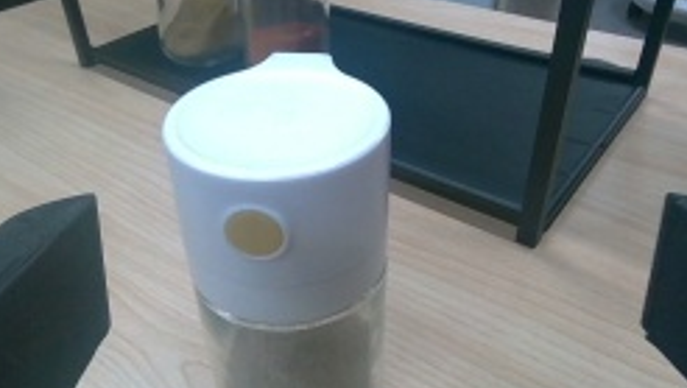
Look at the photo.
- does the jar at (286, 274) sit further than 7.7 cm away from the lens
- yes
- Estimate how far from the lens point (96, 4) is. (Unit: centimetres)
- 66.3 cm
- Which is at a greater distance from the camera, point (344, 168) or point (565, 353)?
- point (565, 353)
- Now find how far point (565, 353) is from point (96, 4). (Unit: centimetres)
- 61.7 cm
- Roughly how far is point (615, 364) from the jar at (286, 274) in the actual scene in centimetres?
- 16.4 cm
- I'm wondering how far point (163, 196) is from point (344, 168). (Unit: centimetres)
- 24.0 cm
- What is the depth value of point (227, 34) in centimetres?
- 47.1 cm
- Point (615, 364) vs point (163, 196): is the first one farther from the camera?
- no
